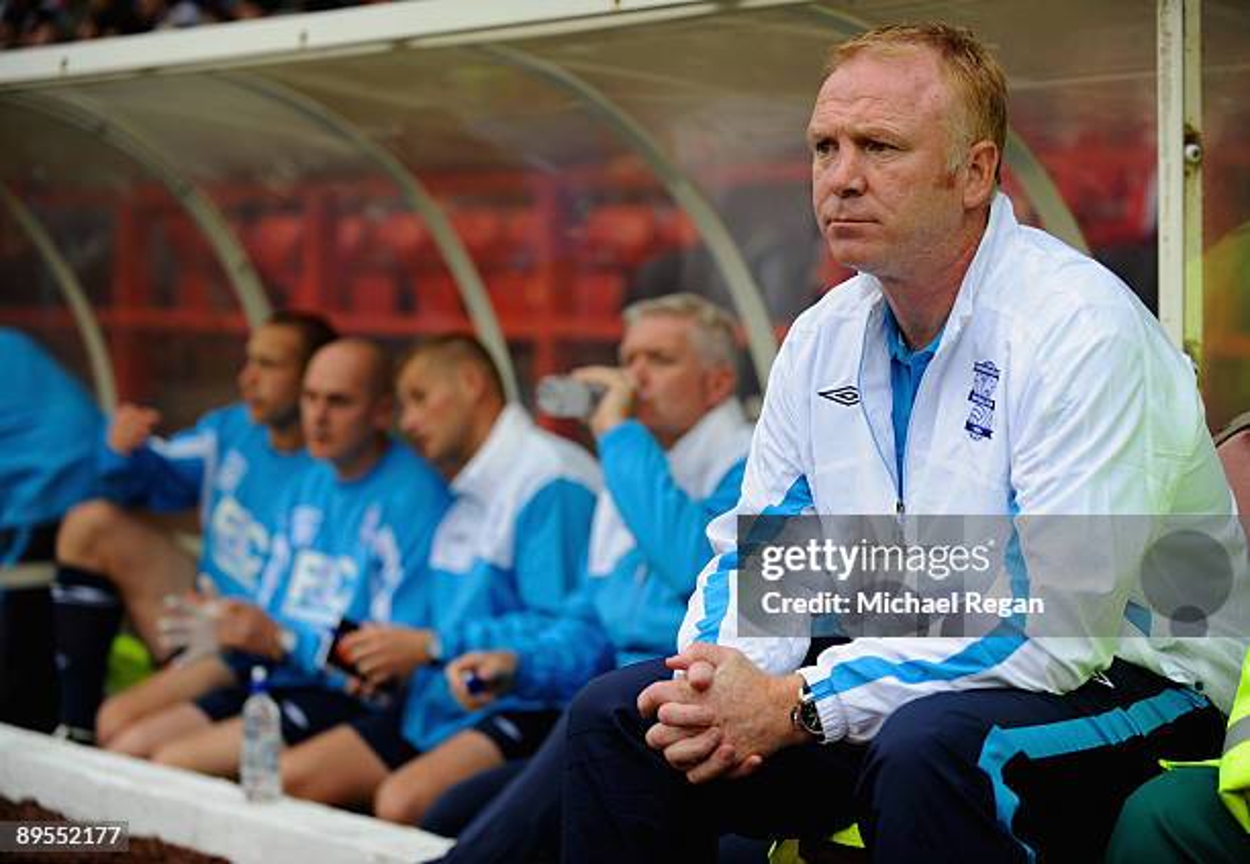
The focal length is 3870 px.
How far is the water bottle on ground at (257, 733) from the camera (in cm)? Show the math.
Opposite edges: (262, 665), (259, 802)
True span ≈ 32.9 cm
Span in the image = √((262 − 259)² + (802 − 665)²) = 137 px
Distance = focal length × true span / span in the image = 3870 × 32.9 / 137 = 929.4 cm
